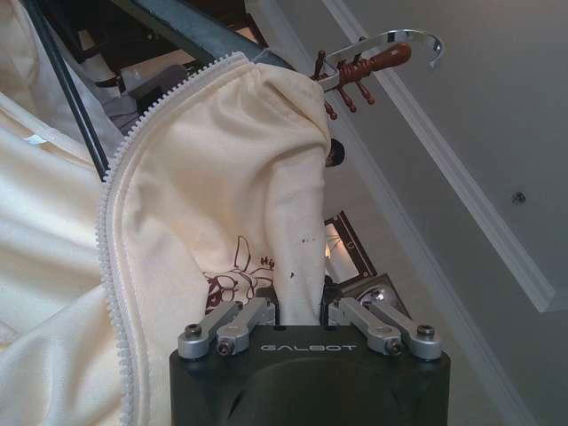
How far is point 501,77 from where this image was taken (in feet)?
6.904

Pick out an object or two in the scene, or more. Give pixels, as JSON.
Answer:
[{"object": "cream cloth", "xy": [302, 305]}]

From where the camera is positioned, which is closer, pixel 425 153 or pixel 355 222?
pixel 425 153

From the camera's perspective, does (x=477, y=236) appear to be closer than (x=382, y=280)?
Yes

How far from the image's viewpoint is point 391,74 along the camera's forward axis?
3117mm

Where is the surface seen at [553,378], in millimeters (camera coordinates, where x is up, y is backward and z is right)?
(-1199, -2534, 2002)

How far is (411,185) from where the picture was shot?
3.355 metres

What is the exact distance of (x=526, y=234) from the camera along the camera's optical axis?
2.400 m

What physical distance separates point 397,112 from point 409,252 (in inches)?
55.73

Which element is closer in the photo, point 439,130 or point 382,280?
point 439,130

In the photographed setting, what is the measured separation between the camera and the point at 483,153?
8.144ft

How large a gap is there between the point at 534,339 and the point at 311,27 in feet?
12.432

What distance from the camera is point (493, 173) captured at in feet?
8.122

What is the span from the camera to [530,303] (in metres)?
2.449

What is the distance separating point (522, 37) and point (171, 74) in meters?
2.361

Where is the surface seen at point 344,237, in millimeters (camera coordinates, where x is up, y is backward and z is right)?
(-227, -3582, 663)

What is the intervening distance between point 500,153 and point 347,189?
169.3 centimetres

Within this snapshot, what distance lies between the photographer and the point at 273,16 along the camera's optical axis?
4.830m
